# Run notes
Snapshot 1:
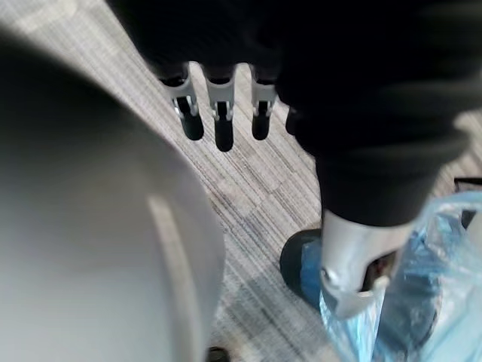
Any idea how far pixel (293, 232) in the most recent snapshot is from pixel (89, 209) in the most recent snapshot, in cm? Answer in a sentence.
The actual distance between pixel (293, 232) in the most recent snapshot and pixel (89, 209) in the most recent snapshot is close to 51.1 cm.
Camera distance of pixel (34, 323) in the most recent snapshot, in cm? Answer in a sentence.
The camera sees pixel (34, 323) in the most recent snapshot at a depth of 10.6 cm.
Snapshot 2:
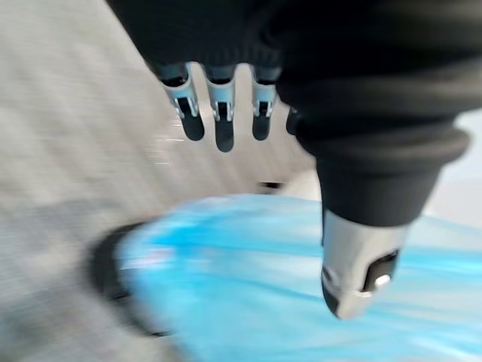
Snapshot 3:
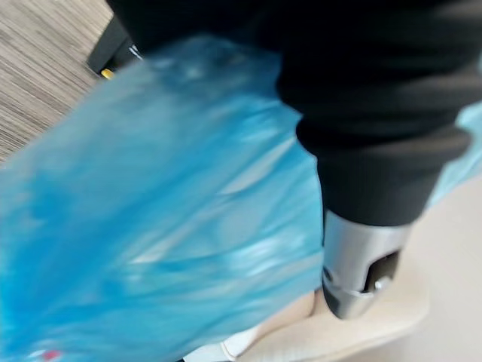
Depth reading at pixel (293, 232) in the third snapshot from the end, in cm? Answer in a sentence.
The picture puts pixel (293, 232) in the third snapshot from the end at a depth of 59.2 cm.
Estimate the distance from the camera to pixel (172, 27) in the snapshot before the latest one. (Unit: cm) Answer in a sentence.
Relative to the camera, pixel (172, 27) in the snapshot before the latest one sits at a depth of 6.0 cm.
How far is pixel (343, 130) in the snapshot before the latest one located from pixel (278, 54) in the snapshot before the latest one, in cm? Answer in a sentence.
The real-world distance between pixel (343, 130) in the snapshot before the latest one and pixel (278, 54) in the snapshot before the latest one is approximately 2.7 cm.
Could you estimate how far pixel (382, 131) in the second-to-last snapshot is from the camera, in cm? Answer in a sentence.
From where the picture was taken, pixel (382, 131) in the second-to-last snapshot is about 5.0 cm away.
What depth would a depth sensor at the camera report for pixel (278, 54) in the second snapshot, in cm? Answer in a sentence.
The scene depth at pixel (278, 54) in the second snapshot is 6.0 cm.
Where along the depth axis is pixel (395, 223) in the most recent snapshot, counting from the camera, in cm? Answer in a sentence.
The scene depth at pixel (395, 223) in the most recent snapshot is 6.3 cm.
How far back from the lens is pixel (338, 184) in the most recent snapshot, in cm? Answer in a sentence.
Along the camera's viewing axis, pixel (338, 184) in the most recent snapshot is 6.2 cm out.
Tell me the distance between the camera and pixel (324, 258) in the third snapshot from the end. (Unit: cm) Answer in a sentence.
The camera's distance to pixel (324, 258) in the third snapshot from the end comes out to 7.6 cm.
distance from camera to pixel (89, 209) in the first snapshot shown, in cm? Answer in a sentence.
The camera is separated from pixel (89, 209) in the first snapshot shown by 14.0 cm.
